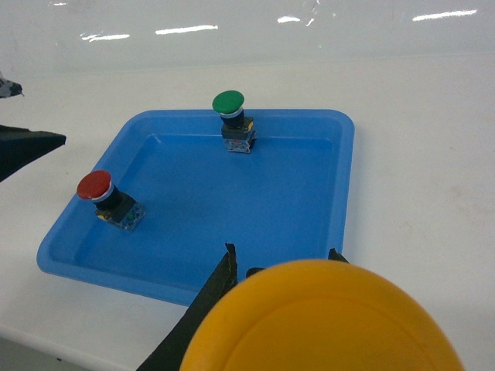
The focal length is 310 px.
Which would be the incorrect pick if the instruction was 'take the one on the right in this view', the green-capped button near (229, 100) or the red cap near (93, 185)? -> the red cap
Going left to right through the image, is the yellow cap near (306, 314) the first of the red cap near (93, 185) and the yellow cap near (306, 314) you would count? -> no
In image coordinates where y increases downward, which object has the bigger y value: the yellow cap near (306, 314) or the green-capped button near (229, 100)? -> the yellow cap
